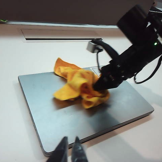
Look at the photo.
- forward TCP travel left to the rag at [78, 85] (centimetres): 26
